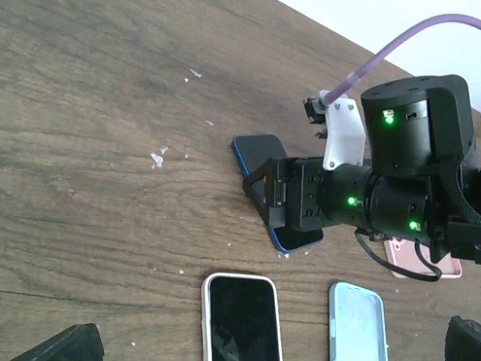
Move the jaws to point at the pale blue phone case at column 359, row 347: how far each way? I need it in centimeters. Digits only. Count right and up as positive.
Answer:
[+9.5, -24.4]
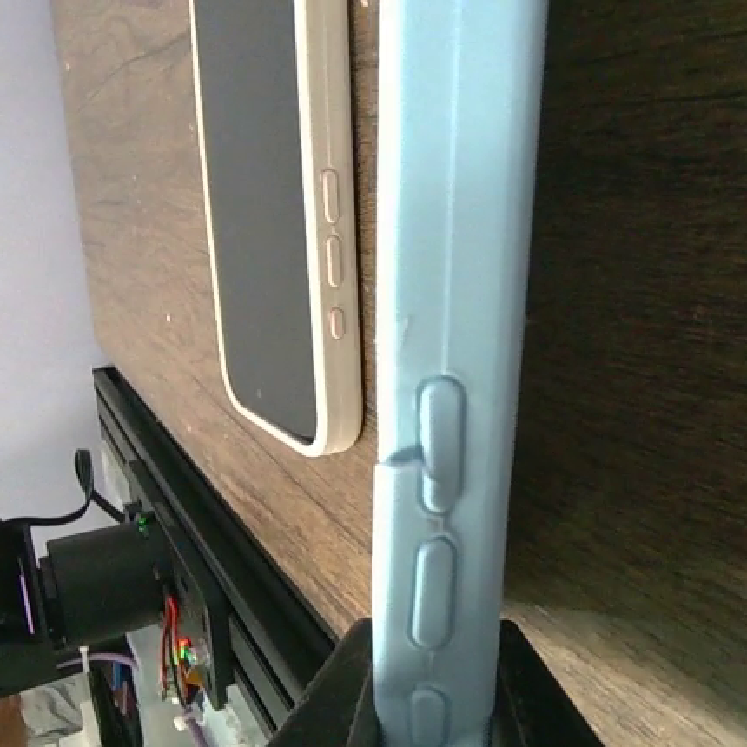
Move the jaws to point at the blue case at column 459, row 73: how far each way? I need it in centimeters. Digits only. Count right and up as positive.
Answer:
[+0.1, +7.3]
